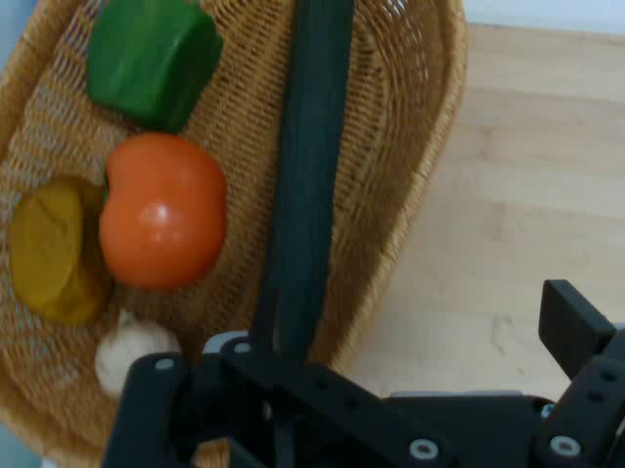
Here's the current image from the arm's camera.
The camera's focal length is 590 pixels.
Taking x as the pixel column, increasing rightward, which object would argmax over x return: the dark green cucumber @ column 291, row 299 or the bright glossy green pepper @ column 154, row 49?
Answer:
The dark green cucumber.
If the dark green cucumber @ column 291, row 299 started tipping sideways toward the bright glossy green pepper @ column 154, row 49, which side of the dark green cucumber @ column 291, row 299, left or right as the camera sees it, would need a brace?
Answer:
Left.
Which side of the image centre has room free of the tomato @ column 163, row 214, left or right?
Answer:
Right.
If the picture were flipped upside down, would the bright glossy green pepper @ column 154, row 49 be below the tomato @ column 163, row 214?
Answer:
Yes.
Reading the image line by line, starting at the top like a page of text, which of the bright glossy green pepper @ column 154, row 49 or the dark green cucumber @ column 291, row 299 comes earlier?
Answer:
The bright glossy green pepper.
